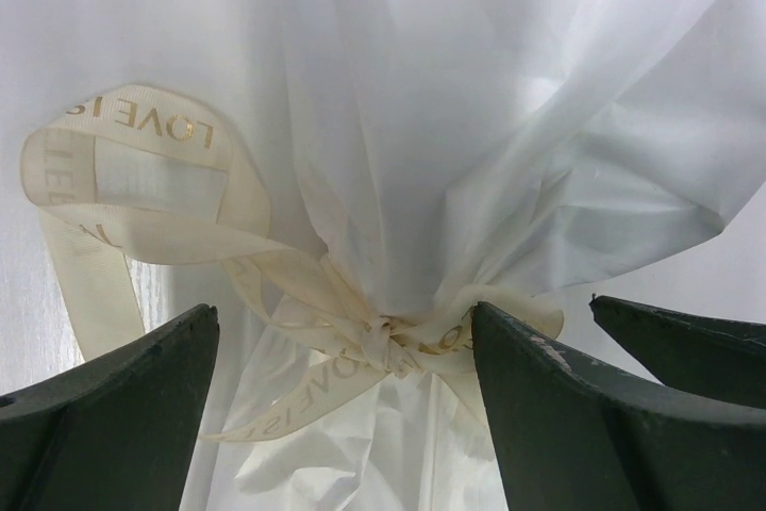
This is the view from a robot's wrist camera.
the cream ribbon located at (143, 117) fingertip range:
9.8 cm
